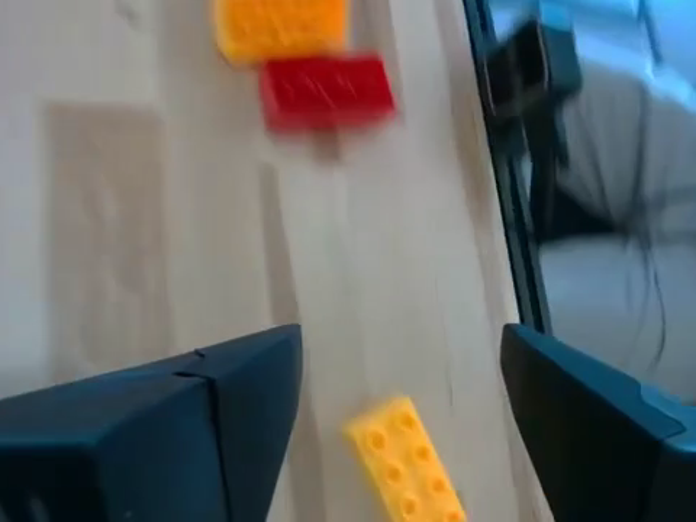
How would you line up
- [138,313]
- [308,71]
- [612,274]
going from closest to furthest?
1. [138,313]
2. [308,71]
3. [612,274]

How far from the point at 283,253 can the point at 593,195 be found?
0.58m

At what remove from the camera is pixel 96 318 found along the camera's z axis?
0.640ft

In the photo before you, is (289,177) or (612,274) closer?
(289,177)

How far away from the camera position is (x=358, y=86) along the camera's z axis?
236mm

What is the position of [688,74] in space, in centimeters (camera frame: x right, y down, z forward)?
(50.6, -27.7, 67.9)

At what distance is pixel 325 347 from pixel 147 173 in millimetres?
114

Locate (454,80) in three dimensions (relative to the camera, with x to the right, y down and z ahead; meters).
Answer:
(0.066, -0.111, 0.288)

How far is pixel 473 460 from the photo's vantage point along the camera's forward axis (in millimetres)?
240

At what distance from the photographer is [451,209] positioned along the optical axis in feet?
0.88

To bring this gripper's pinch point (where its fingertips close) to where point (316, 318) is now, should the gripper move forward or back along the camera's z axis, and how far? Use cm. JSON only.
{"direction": "forward", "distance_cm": 11.8}

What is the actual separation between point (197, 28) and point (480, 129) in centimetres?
16.9

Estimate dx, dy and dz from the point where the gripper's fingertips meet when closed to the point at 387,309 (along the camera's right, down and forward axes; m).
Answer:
(0.007, 0.005, 0.132)

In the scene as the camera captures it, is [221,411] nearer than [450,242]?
Yes

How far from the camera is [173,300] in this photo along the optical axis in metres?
0.21

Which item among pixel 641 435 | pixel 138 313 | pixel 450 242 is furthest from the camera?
pixel 450 242

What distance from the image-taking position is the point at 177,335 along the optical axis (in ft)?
0.67

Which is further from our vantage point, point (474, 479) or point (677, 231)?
point (677, 231)

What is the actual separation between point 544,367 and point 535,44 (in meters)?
0.22

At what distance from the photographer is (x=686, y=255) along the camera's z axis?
1.908ft

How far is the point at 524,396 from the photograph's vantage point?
9.3 cm

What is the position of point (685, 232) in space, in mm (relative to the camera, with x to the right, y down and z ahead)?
(437, -37, 591)

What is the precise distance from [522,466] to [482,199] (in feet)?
0.49

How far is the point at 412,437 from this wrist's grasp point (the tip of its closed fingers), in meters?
0.12

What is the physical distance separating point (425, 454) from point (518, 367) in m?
0.13

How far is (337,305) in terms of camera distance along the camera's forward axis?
0.23m

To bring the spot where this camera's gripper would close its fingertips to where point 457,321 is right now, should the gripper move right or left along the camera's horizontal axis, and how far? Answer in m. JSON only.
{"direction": "right", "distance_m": 0.046}
